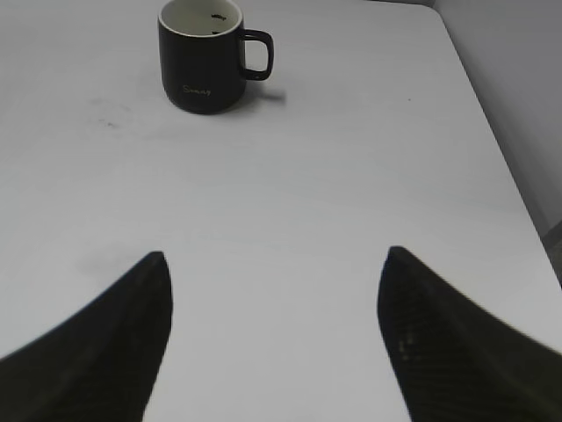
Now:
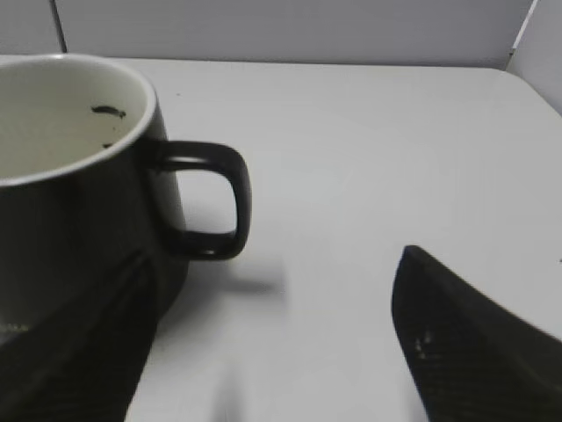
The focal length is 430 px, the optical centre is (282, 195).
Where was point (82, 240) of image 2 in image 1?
[218, 60]
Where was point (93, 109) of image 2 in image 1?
[212, 15]
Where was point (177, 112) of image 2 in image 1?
hidden
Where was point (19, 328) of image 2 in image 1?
[192, 93]
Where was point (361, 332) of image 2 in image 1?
[312, 115]
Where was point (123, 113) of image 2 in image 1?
[224, 18]
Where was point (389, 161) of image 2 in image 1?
[343, 53]
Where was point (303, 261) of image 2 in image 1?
[293, 90]
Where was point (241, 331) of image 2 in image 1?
[266, 110]
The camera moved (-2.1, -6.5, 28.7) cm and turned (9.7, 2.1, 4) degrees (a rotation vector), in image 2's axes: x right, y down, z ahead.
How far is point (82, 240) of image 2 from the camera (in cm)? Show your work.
In image 1: (218, 60)
Lens distortion: small
With the camera's turn undone = (218, 60) rotated by (-9.7, -2.1, -4) degrees = (198, 141)
Shift in x = 198 − 82 = 116 px
Pixels from centre = 198 − 282 = -84 px
Depth = (focal length × move right − pixels from centre × move ahead) / shift = (430 × (-2.1) − (-84) × 28.7) / 116 = (-903 − (-2410.8)) / 116 = 1507.8 / 116 = 13.0 cm
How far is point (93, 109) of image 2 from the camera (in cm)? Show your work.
In image 1: (212, 15)
Lens distortion: small
With the camera's turn undone = (212, 15) rotated by (-9.7, -2.1, -4) degrees = (190, 100)
Shift in x = 190 − 93 = 97 px
Pixels from centre = 190 − 282 = -92 px
Depth = (focal length × move right − pixels from centre × move ahead) / shift = (430 × (-2.1) − (-92) × 28.7) / 97 = (-903 − (-2640.4)) / 97 = 1737.4 / 97 = 17.9 cm
